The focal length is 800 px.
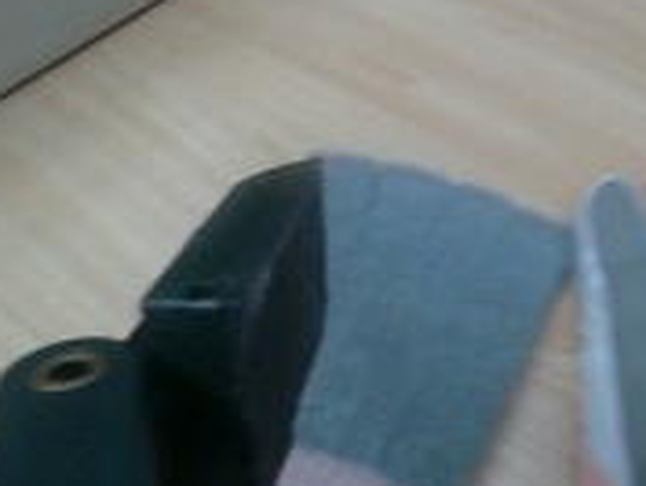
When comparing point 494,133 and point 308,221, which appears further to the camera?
point 494,133

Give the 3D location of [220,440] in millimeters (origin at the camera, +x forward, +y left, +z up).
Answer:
(75, 9, -17)

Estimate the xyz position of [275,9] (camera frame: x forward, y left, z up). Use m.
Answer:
(0.340, 0.019, 0.100)

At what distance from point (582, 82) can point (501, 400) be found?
150 millimetres

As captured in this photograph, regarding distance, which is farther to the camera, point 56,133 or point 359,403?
point 56,133

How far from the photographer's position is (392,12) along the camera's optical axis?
13.17 inches

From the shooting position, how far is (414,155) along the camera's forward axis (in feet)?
0.917

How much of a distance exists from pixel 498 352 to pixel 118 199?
13.8cm

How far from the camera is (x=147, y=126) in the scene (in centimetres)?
29.9

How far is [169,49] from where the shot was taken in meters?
0.327

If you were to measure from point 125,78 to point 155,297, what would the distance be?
0.260 metres

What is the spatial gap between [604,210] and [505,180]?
0.152 feet

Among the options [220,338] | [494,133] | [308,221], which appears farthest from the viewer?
[494,133]

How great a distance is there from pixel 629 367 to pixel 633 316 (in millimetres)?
15

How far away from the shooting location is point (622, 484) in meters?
0.173

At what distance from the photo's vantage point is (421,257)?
9.42 inches

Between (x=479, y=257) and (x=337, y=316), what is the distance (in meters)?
0.047

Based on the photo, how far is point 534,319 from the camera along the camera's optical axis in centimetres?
22.2

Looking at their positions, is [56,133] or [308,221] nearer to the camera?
[308,221]

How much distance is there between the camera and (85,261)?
0.857 ft

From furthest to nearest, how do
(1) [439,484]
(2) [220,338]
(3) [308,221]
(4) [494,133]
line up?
(4) [494,133], (1) [439,484], (3) [308,221], (2) [220,338]

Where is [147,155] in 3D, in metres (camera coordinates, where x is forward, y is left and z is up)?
(0.289, 0.059, 0.031)

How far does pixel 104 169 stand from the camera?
0.286 m
